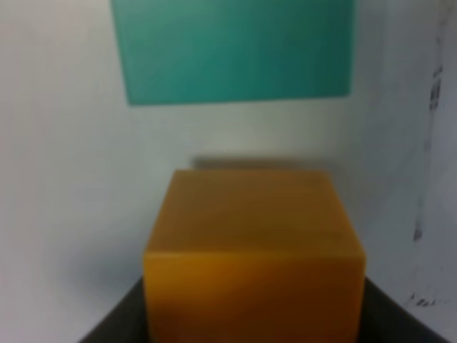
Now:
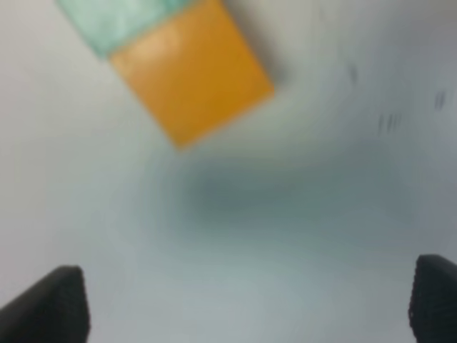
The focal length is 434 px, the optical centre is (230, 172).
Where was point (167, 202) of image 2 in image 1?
[121, 248]
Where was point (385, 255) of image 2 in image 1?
out of view
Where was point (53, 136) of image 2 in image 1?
[1, 114]
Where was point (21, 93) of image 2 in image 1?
out of view
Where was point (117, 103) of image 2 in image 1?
[109, 109]
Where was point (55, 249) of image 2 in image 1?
out of view
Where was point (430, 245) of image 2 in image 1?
out of view
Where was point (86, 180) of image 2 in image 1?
[24, 184]
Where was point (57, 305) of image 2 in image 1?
on the gripper
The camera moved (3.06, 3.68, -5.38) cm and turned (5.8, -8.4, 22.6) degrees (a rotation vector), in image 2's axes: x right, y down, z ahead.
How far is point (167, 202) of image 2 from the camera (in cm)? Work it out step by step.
Match in image 1: (121, 248)
Lens distortion: small
With the camera's turn undone = (121, 248) rotated by (-5.8, 8.4, -22.6) degrees = (229, 315)
Parallax in y = 315 − 202 = 113 px
Pixels from centre = 315 − 172 = 143 px
Depth = (focal length × move down − pixels from centre × move ahead) / parallax = (434 × 3.68 − 143 × (-5.38)) / 113 = (1597.12 − (-769.34)) / 113 = 2366.46 / 113 = 20.9 cm
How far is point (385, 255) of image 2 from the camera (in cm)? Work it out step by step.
Match in image 1: out of view, so can't triangulate
Depth ≈ 22.3 cm
